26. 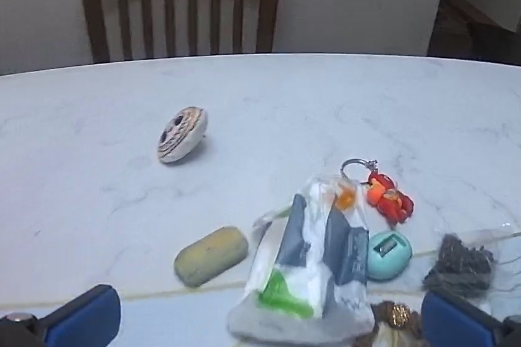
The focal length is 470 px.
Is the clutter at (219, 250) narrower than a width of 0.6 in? no
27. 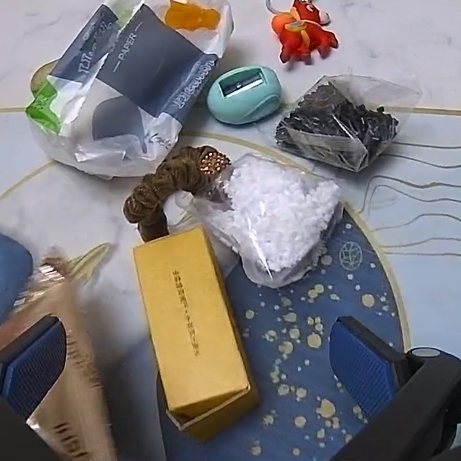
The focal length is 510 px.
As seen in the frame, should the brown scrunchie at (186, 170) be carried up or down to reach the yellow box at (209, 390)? down
